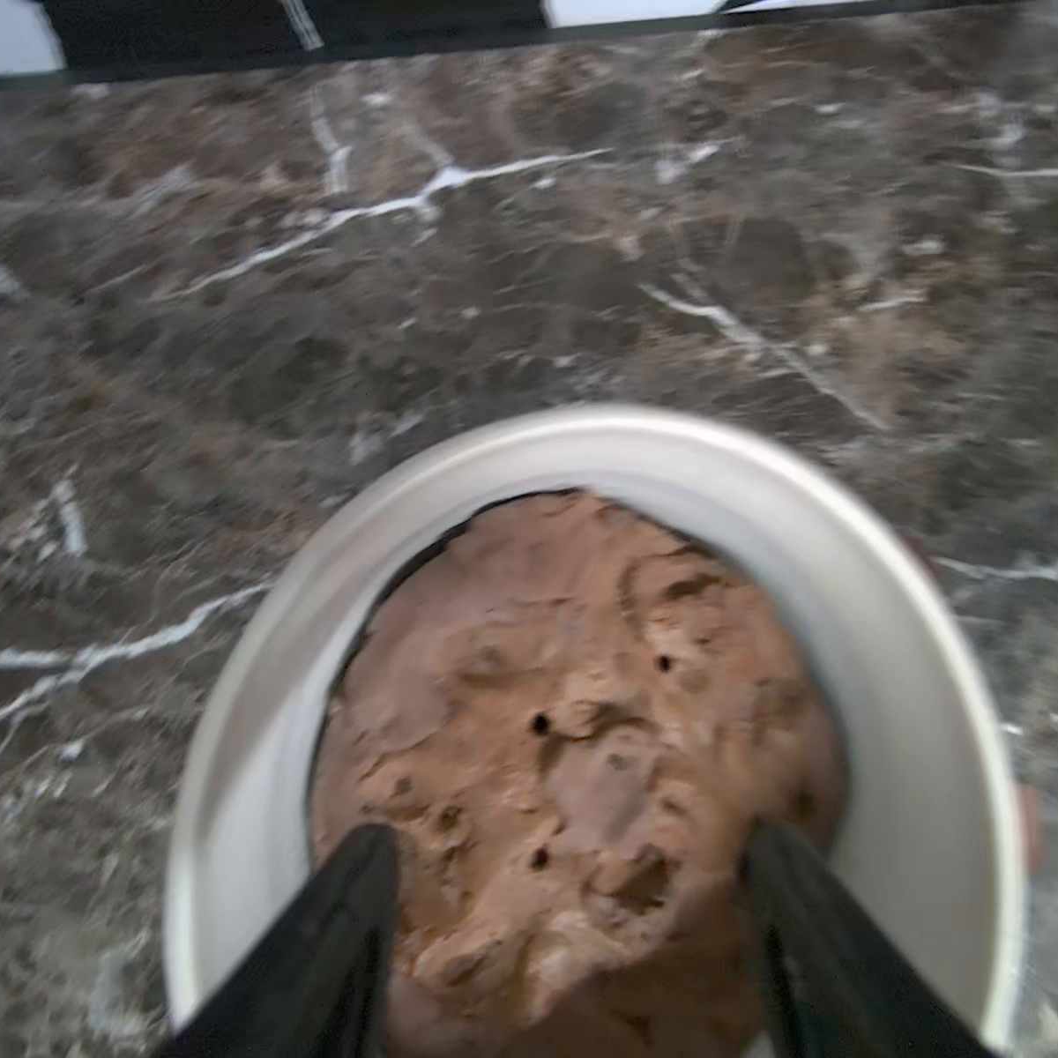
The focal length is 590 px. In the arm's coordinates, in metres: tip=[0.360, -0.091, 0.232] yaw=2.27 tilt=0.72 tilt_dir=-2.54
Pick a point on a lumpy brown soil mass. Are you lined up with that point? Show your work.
Lumpy brown soil mass: pixel (576, 718)
Spot straight below the gripper: (542, 756)
Offset right in the image ~ 0.012 m
Offset up in the image ~ 0.011 m
Image right, in the arm's axes = (cos(yaw), sin(yaw)) = (cos(2.27), sin(2.27)) = (-0.644, 0.765)
Image up, in the arm's axes = (-sin(yaw), cos(yaw)) = (-0.765, -0.644)
Move = offset right * image right + offset up * image up = 0.012 * (-0.644, 0.765) + 0.011 * (-0.765, -0.644) = (-0.016, 0.002) m
New position = tip + move = (0.360, -0.091) + (-0.016, 0.002) = (0.344, -0.089) m
Length of the move = sqrt((-0.016)**2 + 0.002**2) = 0.016 m
Lined up (within 0.02 m)? 0.016 < 0.02, so yes
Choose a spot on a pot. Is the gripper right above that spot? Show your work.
Pot: pixel (928, 857)
Spot straight below the gripper: (542, 756)
Offset right in the image ~ 0.110 m
Offset up in the image ~ -0.023 m
Image right, in the arm's axes = (cos(yaw), sin(yaw)) = (cos(2.27), sin(2.27)) = (-0.644, 0.765)
Image up, in the arm's axes = (-sin(yaw), cos(yaw)) = (-0.765, -0.644)
Move = offset right * image right + offset up * image up = 0.110 * (-0.644, 0.765) + (-0.023) * (-0.765, -0.644) = (-0.053, 0.099) m
New position = tip + move = (0.360, -0.091) + (-0.053, 0.099) = (0.307, 0.008) m
Length of the move = sqrt((-0.053)**2 + 0.099**2) = 0.112 m
Lined up (within 0.02 m)? 0.112 >= 0.02, so no
